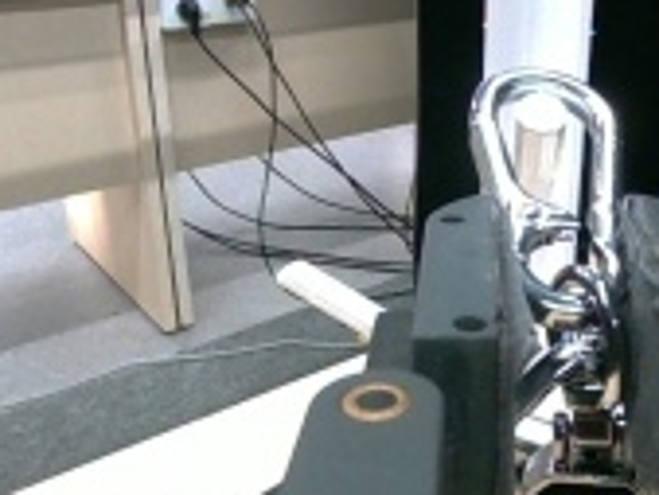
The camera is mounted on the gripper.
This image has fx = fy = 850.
the camera and the silver key clip seen at column 543, row 157 less than 0.7 ft apart?
(a) No
(b) Yes
Answer:
(b) Yes
The spot at pixel column 426, row 72 nearer to the lens than the spot at pixel column 40, row 493?
(a) No
(b) Yes
Answer:
(a) No
Of the two, the spot at pixel column 165, row 251 and the spot at pixel column 95, row 255, which is closest to the camera?
(a) the spot at pixel column 165, row 251
(b) the spot at pixel column 95, row 255
Answer:
(a) the spot at pixel column 165, row 251
